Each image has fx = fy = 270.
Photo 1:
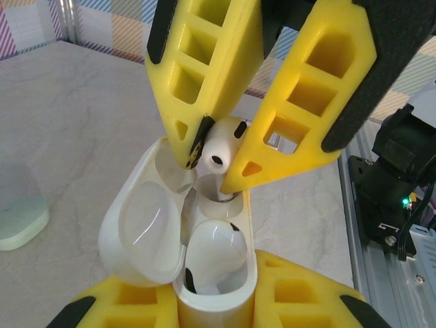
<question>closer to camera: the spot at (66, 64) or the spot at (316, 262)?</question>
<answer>The spot at (316, 262)</answer>
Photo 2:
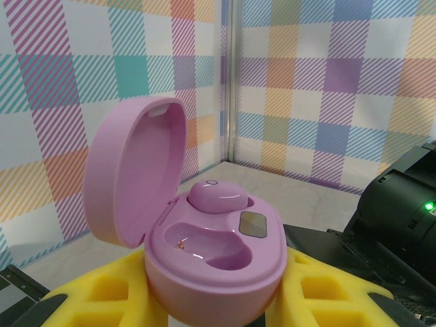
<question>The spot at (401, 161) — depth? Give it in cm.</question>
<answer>18 centimetres</answer>
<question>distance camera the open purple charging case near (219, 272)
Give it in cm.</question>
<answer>6 centimetres</answer>
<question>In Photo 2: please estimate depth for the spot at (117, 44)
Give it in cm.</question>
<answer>55 centimetres</answer>
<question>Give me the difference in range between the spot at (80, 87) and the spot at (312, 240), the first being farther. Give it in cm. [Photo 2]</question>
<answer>35 centimetres</answer>
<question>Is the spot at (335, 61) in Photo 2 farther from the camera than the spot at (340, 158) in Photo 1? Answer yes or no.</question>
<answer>Yes</answer>
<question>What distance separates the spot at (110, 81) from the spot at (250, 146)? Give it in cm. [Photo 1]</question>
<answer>57 centimetres</answer>
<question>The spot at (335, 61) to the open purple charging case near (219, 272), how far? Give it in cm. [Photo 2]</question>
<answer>79 centimetres</answer>
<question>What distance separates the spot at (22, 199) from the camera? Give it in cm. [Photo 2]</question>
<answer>46 centimetres</answer>
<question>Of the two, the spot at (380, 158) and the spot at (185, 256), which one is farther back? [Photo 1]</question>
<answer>The spot at (380, 158)</answer>
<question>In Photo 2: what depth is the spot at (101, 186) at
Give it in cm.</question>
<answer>6 centimetres</answer>
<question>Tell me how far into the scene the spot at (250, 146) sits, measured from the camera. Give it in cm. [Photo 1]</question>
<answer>8 centimetres</answer>
